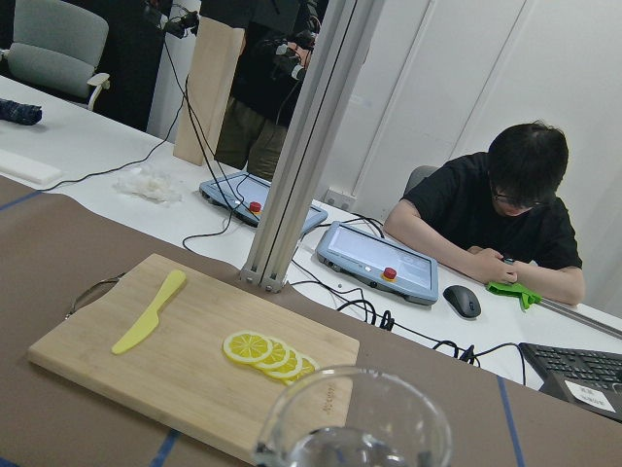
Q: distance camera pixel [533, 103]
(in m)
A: Around 2.28 m
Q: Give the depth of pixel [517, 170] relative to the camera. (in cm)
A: Around 120 cm
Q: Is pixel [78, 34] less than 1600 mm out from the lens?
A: Nope
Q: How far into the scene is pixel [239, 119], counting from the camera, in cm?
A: Around 162 cm
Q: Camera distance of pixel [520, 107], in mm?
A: Around 2293 mm
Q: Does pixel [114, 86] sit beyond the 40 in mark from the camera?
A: Yep
